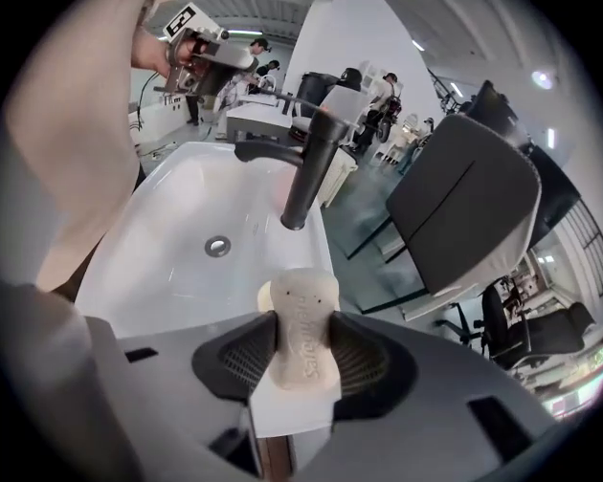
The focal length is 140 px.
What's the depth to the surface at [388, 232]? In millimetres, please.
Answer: Somewhere near 1174 mm.
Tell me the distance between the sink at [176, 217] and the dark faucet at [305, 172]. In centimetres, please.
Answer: It comes to 30.6 cm.
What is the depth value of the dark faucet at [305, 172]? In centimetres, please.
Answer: About 17.2 cm.
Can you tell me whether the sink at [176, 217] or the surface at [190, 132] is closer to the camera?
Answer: The sink at [176, 217], by the look of it.
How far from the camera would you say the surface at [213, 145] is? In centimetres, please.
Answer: About 37.5 cm from the camera.
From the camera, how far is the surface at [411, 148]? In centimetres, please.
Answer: I'd say 265.3 cm.
